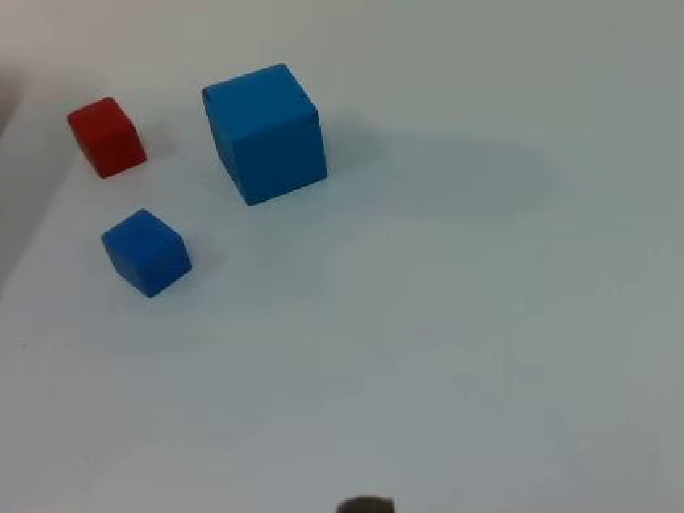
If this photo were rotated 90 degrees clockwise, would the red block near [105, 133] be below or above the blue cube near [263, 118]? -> above
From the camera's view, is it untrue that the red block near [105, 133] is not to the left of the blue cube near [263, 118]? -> yes
